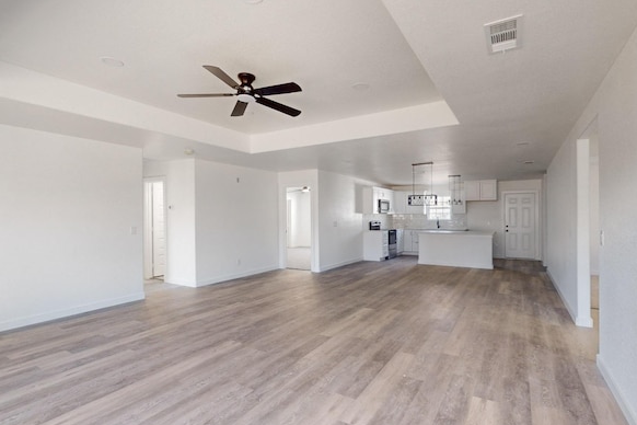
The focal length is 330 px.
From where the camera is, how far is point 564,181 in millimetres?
4962

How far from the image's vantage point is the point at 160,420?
6.87 feet

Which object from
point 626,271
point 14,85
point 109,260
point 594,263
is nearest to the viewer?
point 626,271

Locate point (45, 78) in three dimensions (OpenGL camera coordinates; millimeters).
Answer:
(-2632, 1290, -3119)

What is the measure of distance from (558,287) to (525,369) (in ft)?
11.7

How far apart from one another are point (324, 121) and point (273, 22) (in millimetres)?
2449

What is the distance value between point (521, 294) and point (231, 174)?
565 cm

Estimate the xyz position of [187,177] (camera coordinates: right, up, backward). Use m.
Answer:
(-2.42, 0.63, -6.06)

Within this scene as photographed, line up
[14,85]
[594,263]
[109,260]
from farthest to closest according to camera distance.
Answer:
[594,263], [109,260], [14,85]

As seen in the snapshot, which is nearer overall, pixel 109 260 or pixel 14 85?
pixel 14 85

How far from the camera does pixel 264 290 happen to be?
5742mm

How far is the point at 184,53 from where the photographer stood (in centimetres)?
277

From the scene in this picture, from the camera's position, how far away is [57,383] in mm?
2551

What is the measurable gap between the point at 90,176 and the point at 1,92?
1.79m

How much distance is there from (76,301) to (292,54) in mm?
4260

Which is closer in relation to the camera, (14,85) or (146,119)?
(14,85)

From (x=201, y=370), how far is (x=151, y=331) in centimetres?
132

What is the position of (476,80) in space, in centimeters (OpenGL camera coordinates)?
(126, 106, -273)

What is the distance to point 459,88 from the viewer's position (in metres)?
2.89

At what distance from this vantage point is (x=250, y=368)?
2826 mm

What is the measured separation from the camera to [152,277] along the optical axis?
22.9 feet

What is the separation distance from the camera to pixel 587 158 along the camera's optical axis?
390 centimetres
